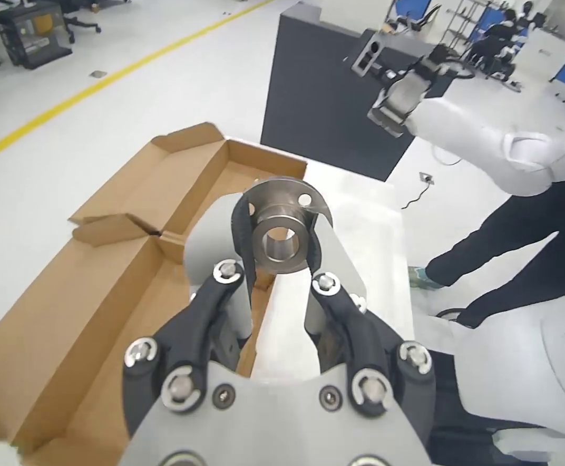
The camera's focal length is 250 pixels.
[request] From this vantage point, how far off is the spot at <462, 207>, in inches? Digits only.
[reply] 77.7
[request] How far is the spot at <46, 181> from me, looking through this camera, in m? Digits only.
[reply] 1.304
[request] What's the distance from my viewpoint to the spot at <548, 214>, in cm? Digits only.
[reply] 83.0
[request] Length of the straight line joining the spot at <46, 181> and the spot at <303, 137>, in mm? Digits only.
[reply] 1446
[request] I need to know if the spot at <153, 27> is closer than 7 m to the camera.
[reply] Yes
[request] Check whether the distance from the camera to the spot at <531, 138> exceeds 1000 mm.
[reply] No
